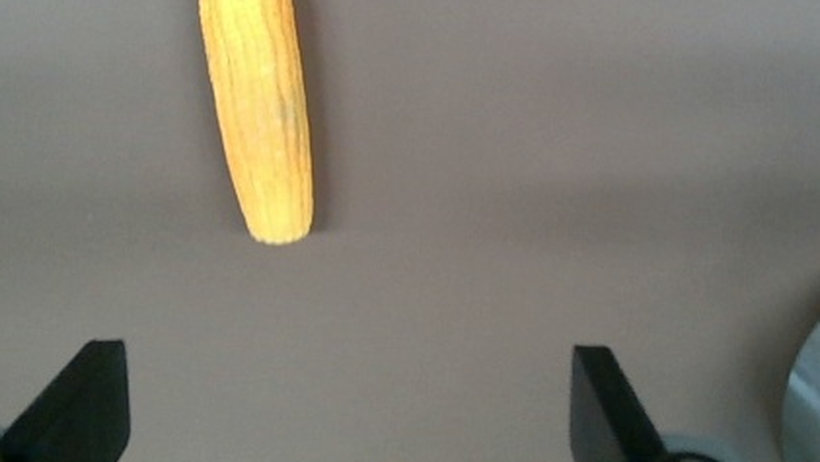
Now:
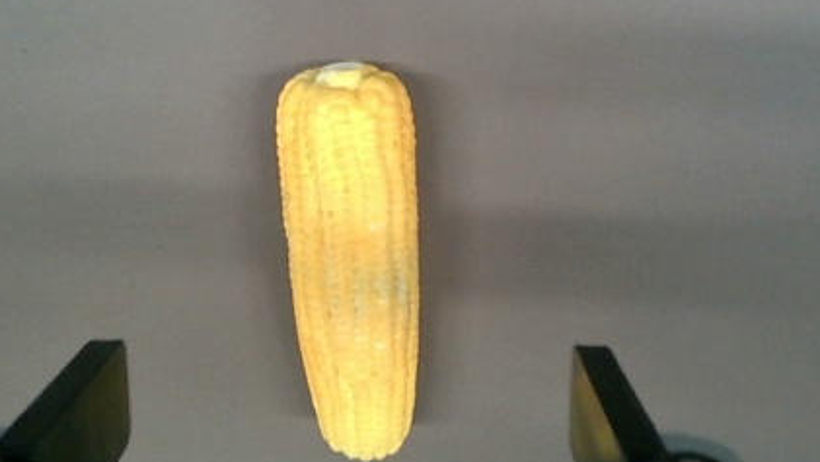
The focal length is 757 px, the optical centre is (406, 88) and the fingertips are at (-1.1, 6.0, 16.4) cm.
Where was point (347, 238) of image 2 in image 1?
[248, 78]
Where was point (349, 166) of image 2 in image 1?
[244, 28]
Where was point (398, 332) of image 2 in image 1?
[291, 146]
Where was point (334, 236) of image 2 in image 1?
[238, 77]
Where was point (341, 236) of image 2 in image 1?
[244, 77]
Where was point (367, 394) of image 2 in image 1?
[273, 191]
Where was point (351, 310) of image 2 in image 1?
[255, 128]
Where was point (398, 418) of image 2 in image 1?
[297, 210]
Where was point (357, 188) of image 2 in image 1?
[251, 43]
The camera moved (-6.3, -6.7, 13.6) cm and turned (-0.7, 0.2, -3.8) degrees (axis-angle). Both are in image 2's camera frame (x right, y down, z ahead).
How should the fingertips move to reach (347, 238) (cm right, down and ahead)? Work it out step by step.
Match in image 1: (248, 78)
Lens distortion: small
Corrected for the turn = (248, 78) rotated by (0.7, -0.2, 3.8) degrees = (247, 58)
Shift in y = 58 - 238 = -180 px
Pixels from centre = 58 - 88 = -30 px
Depth = (focal length * move down - pixels from centre * move ahead) / shift = (757 * (-6.7) - (-30) * 13.6) / (-180) = (-5071.9 - (-408)) / (-180) = -4663.9 / (-180) = 25.9 cm
Right of the camera = (x - centre x) * depth / focal length = (347 - 406) * 25.9 / 757 = -2.0 cm
Down from the camera = (y - centre y) * depth / focal length = (238 - 88) * 25.9 / 757 = 5.1 cm
From the fingertips = (right, down, depth) - fingertips = (-2.0, 5.1, 25.9) - (-1.1, 6.0, 16.4) = (-0.9, -0.9, 9.5) cm
If I closed now, would that point be between the fingertips? no
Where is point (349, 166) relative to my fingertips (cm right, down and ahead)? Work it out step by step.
Match in image 1: (244, 28)
Lens distortion: small
Corrected for the turn = (244, 28) rotated by (0.7, -0.2, 3.8) degrees = (246, 8)
Shift in y = 8 - 166 = -158 px
Pixels from centre = 8 - 88 = -80 px
Depth = (focal length * move down - pixels from centre * move ahead) / shift = (757 * (-6.7) - (-80) * 13.6) / (-158) = (-5071.9 - (-1088)) / (-158) = -3983.9 / (-158) = 25.2 cm
Right of the camera = (x - centre x) * depth / focal length = (349 - 406) * 25.2 / 757 = -1.9 cm
Down from the camera = (y - centre y) * depth / focal length = (166 - 88) * 25.2 / 757 = 2.6 cm
From the fingertips = (right, down, depth) - fingertips = (-1.9, 2.6, 25.2) - (-1.1, 6.0, 16.4) = (-0.8, -3.4, 8.8) cm
If I closed now, would that point be between the fingertips? no
